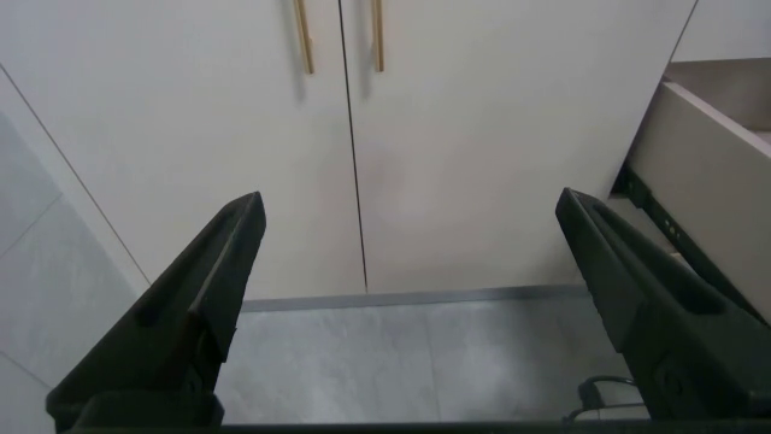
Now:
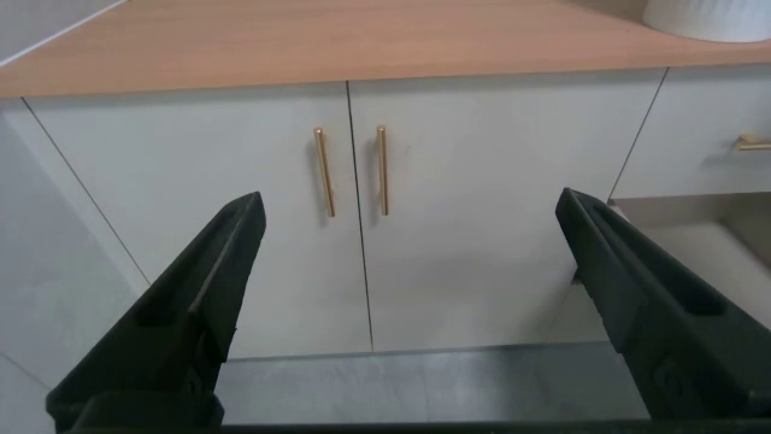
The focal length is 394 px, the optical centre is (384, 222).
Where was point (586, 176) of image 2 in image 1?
[636, 25]
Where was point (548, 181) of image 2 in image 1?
[588, 31]
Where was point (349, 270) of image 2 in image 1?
[336, 171]
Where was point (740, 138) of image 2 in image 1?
out of view
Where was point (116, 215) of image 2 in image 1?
[28, 73]
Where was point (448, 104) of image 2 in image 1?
out of view
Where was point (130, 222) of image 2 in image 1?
[49, 86]
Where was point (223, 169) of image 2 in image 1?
out of view
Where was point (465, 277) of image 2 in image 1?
[479, 186]
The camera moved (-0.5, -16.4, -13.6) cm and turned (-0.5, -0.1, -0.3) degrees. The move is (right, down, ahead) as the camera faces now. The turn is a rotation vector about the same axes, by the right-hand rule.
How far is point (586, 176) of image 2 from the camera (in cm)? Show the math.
In image 1: (636, 25)
Lens distortion: small
Corrected for the turn = (636, 25) rotated by (0.5, 0.1, 0.3) degrees = (639, 22)
Disparity in y = 22 - 176 = -154 px
Pixels from centre = 22 - 222 = -200 px
Depth = (focal length × move down - pixels from centre × move ahead) / disparity = (394 × (-16.4) - (-200) × (-13.6)) / (-154) = (-6461.6 - 2720) / (-154) = -9181.6 / (-154) = 59.6 cm
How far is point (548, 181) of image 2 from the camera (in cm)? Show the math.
In image 1: (588, 31)
Lens distortion: small
Corrected for the turn = (588, 31) rotated by (0.5, 0.1, 0.3) degrees = (591, 28)
Disparity in y = 28 - 181 = -153 px
Pixels from centre = 28 - 222 = -194 px
Depth = (focal length × move down - pixels from centre × move ahead) / disparity = (394 × (-16.4) - (-194) × (-13.6)) / (-153) = (-6461.6 - 2638.4) / (-153) = -9100 / (-153) = 59.5 cm
